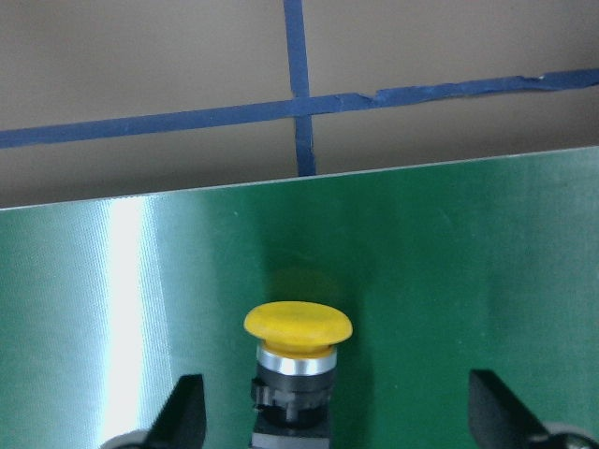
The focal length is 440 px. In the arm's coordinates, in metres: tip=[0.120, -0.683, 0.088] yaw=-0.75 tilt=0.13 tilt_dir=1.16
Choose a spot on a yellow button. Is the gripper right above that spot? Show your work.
Yellow button: at (297, 341)
Where the gripper would land: (333, 380)
Gap right in the picture ≈ -0.012 m
Gap up in the picture ≈ 0.016 m
Picture right, in the arm's axes = (cos(yaw), sin(yaw)) = (cos(-0.75), sin(-0.75)) = (0.732, -0.682)
Picture up, in the arm's axes = (-sin(yaw), cos(yaw)) = (0.682, 0.732)
Move = gap right * picture right + gap up * picture up = -0.012 * (0.732, -0.682) + 0.016 * (0.682, 0.732) = (0.002, 0.020) m
Goal = tip + move = (0.120, -0.683) + (0.002, 0.020) = (0.122, -0.663) m
Length of the move = sqrt(0.002^2 + 0.020^2) = 0.02010 m
Lined up (within 0.02 m)? 0.02010 >= 0.02, so no
